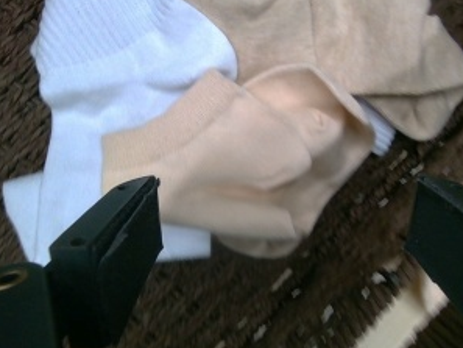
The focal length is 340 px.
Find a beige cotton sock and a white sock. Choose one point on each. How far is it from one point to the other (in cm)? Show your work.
Beige cotton sock: pixel (253, 149), depth ≈ 14.8 cm
White sock: pixel (127, 44), depth ≈ 14.9 cm
Gap across the image ≈ 7.3 cm
Depth gap = 14.9 - 14.8 = 0.1 cm
Distance = √(gap across the image² + depth gap²) = √(7.3² + 0.1²) = 7.3 cm
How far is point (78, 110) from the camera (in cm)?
15.4
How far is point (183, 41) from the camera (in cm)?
15.1
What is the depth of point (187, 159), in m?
0.14
